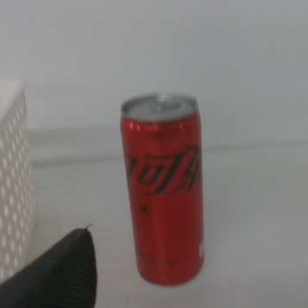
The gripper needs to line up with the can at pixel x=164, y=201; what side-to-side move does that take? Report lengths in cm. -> left by 2.9
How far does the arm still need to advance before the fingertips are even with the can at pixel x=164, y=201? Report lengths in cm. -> 13.4
